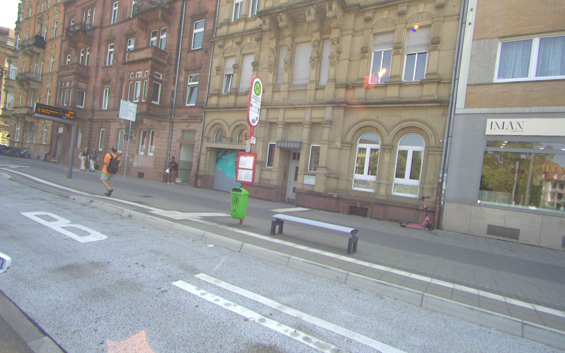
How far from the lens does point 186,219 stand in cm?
690

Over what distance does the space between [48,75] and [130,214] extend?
111 ft

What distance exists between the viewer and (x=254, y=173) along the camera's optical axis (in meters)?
7.05

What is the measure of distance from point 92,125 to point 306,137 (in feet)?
70.8

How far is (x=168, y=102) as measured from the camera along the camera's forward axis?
1986cm

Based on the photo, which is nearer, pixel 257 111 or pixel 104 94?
pixel 257 111

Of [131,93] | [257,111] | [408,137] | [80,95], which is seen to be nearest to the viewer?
[257,111]

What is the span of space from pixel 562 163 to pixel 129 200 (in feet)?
61.5

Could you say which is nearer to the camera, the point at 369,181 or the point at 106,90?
the point at 369,181

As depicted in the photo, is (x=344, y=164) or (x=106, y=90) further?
(x=106, y=90)

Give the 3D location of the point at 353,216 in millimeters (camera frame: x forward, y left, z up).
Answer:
(12703, -3035, -1350)

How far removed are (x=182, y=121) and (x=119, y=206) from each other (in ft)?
41.3

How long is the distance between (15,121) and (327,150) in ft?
126

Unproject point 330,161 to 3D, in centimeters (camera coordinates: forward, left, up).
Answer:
(1344, -216, 103)

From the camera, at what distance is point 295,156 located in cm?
1873

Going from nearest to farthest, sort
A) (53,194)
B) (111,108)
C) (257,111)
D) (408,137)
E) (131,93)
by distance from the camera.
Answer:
1. (257,111)
2. (53,194)
3. (408,137)
4. (131,93)
5. (111,108)

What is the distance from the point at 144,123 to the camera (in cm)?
1939

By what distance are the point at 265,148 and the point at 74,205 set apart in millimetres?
9233

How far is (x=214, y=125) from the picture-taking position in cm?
1803

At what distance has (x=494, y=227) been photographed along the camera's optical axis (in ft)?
33.9

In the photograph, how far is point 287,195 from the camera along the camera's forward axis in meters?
15.7

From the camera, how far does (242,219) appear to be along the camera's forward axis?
6.99 meters

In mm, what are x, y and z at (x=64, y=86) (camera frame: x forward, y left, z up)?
(26094, 19692, 8504)
